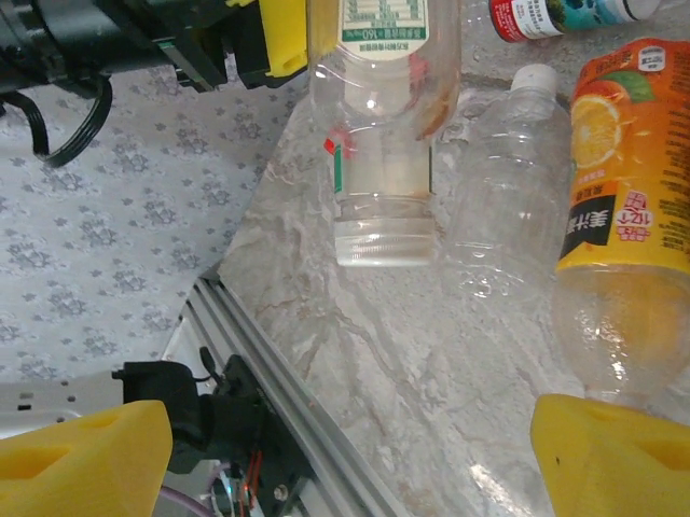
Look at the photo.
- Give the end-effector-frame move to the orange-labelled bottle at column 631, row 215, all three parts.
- 0.132 m to the right; 0.007 m up; 0.115 m forward
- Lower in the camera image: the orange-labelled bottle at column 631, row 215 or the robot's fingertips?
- the robot's fingertips
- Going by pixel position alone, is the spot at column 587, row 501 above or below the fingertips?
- below
